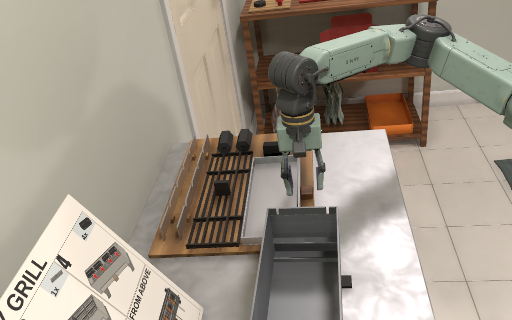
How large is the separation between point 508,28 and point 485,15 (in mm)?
155

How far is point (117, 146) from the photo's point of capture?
101.8cm

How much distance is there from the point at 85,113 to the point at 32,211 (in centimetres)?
24.1

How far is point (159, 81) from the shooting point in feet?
4.275

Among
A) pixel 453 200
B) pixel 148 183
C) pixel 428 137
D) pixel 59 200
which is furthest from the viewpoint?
pixel 428 137

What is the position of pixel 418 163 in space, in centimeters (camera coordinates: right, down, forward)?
(83.1, 1.8, 243.1)

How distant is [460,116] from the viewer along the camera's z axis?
275.6cm

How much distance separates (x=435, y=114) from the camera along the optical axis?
2812 mm

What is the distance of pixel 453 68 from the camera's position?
3.093 feet

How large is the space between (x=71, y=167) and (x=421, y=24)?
75.0 cm

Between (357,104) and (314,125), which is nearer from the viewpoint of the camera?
(314,125)

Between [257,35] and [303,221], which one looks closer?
[303,221]

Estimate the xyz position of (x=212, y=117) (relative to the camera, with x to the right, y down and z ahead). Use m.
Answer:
(-0.175, -0.171, 1.910)

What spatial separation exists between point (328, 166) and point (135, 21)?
0.586 meters

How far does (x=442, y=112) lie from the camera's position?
2.821 m

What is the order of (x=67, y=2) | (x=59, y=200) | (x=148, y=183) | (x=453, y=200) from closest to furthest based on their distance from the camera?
1. (x=59, y=200)
2. (x=67, y=2)
3. (x=148, y=183)
4. (x=453, y=200)

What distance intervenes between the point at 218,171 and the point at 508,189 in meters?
1.626

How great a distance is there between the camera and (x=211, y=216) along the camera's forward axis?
101.0 centimetres

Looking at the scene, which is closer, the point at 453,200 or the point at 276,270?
the point at 276,270

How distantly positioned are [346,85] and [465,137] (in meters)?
0.740

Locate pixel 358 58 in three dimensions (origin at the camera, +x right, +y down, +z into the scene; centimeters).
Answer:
(20.0, -19.8, 92.6)

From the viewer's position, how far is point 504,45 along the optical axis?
266.0 centimetres

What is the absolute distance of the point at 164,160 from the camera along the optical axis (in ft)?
4.279
